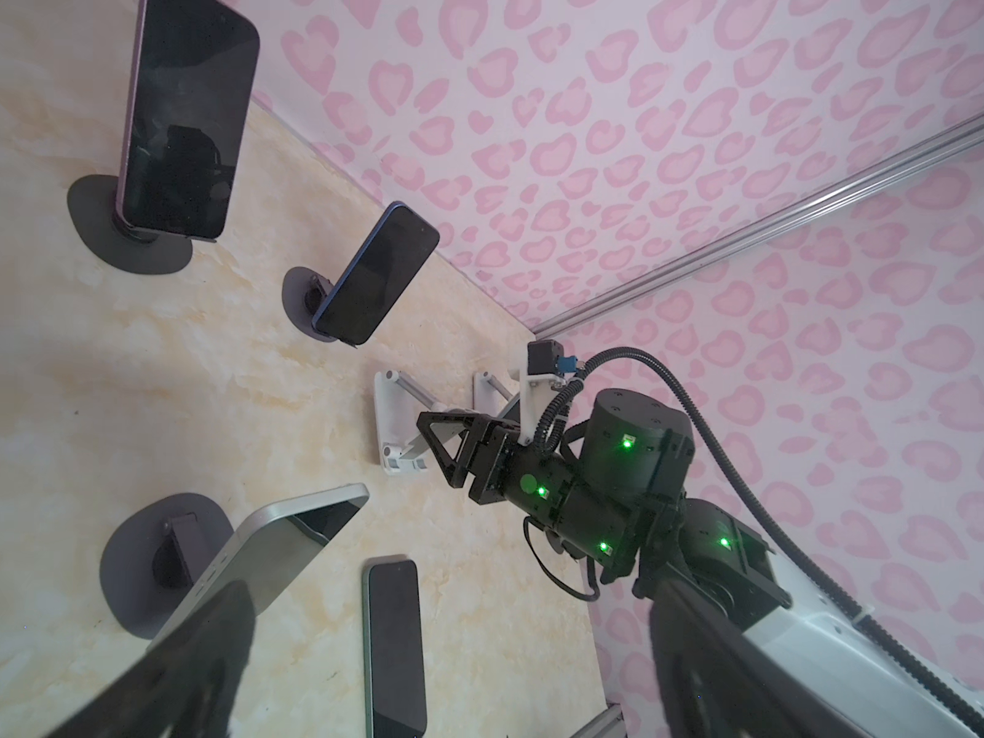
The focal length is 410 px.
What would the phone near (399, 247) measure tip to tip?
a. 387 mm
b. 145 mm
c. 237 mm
b
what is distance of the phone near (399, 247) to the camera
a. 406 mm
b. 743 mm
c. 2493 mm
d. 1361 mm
a
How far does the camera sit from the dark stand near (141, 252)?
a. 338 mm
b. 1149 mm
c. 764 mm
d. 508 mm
a
